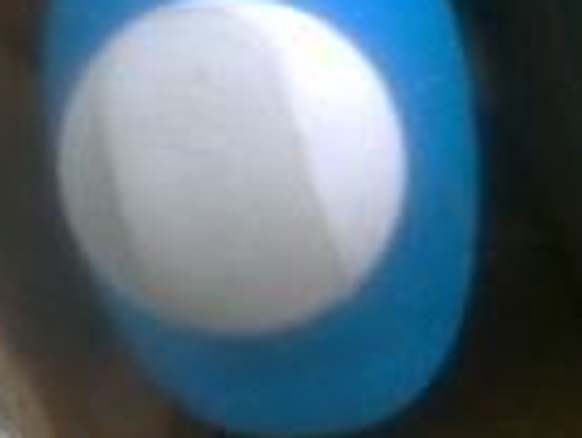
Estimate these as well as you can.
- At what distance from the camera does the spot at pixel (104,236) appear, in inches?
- Depth: 3.7 in.
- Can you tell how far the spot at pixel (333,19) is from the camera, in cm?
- 8.9 cm.
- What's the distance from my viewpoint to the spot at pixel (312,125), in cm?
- I'd estimate 8.8 cm.
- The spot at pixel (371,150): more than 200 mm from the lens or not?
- Nope.
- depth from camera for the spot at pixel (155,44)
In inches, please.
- 3.4 in from the camera.
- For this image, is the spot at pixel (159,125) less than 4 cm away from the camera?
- Nope.
